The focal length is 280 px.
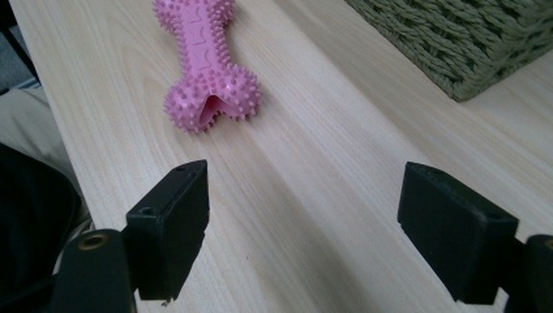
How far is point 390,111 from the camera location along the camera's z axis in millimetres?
177

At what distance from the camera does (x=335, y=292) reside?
0.458 feet

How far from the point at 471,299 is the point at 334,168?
0.102 meters

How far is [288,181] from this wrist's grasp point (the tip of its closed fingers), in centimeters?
5.4

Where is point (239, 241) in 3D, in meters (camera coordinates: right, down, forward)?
(-0.020, 0.047, 0.155)

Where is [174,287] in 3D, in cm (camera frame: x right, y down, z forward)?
(-2.5, 3.2, 6.9)

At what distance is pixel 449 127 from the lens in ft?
0.552

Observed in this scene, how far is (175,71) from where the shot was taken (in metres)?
0.209

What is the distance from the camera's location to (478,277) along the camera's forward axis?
6.7cm

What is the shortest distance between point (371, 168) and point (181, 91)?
11.7 centimetres

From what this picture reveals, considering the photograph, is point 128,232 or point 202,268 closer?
point 128,232

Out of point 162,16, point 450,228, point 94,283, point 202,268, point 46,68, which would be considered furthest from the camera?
point 46,68

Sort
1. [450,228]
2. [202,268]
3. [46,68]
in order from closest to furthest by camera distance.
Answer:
1. [450,228]
2. [202,268]
3. [46,68]

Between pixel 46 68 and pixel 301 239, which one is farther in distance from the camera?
pixel 46 68

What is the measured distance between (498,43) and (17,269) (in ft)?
1.207

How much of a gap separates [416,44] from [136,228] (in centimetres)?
18.7

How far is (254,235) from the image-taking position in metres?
0.155

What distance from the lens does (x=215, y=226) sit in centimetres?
15.9

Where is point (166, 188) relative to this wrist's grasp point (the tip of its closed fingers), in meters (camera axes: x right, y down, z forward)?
(-0.039, 0.002, -0.035)

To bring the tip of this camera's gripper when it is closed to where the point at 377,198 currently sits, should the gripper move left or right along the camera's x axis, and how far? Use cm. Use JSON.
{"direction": "right", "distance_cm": 4.7}

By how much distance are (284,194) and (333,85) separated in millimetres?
81

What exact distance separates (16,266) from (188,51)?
23.4cm

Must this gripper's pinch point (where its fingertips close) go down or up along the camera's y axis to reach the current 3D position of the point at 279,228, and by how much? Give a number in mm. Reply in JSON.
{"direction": "down", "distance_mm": 33}

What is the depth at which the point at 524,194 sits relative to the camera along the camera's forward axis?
0.149 meters

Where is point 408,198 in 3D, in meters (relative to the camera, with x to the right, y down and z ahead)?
(0.043, 0.014, 0.092)

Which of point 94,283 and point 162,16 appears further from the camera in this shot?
point 162,16

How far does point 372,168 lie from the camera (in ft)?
0.535
